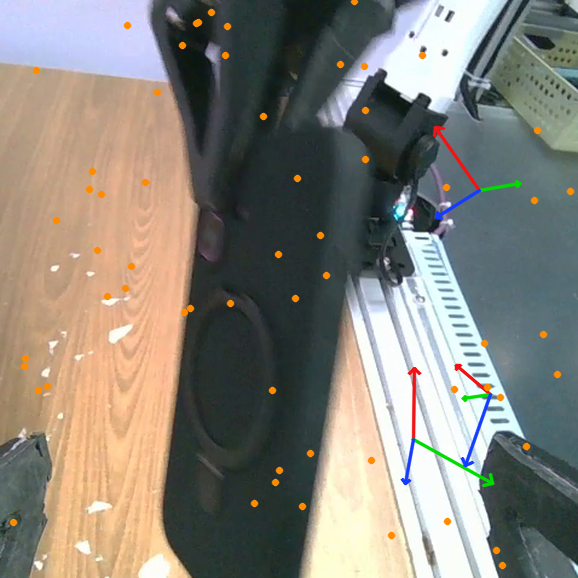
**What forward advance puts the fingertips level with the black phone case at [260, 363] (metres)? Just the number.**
0.037

